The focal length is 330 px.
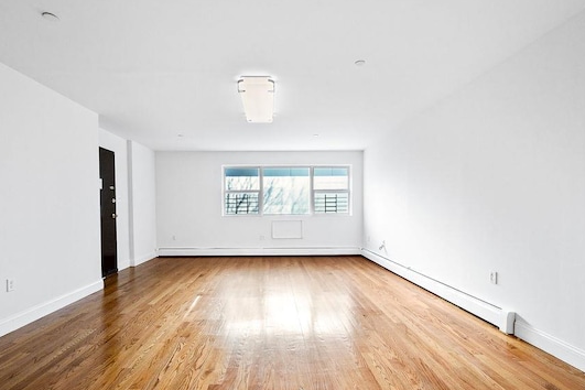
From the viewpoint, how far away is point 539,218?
2.66 m

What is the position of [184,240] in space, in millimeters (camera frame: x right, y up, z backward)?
(-2435, -1034, -7285)

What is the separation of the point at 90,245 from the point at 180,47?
2.76m

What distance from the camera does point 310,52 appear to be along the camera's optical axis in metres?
2.77

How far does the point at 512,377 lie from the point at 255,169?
6203 millimetres

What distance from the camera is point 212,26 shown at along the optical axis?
235 cm

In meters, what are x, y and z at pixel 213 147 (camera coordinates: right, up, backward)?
(-1.67, 0.98, -6.89)

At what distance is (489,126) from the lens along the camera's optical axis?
3.25m

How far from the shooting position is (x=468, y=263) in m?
3.51

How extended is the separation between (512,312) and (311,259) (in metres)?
4.32

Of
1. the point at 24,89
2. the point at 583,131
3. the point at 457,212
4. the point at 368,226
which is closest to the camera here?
the point at 583,131

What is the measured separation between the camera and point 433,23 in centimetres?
241

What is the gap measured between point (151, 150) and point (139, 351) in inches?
218

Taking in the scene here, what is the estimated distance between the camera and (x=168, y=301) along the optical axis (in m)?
3.67

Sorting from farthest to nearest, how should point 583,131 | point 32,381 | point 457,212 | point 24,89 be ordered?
1. point 457,212
2. point 24,89
3. point 583,131
4. point 32,381

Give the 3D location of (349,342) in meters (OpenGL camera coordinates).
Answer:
(0.44, -1.15, -2.57)

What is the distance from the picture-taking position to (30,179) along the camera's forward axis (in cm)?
303

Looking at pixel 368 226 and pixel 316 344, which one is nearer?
pixel 316 344

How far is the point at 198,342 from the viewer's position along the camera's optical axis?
8.29ft

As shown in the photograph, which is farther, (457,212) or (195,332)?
(457,212)

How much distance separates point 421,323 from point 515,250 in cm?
99

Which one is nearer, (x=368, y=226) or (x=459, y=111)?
(x=459, y=111)

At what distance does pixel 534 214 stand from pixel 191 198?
6222 mm
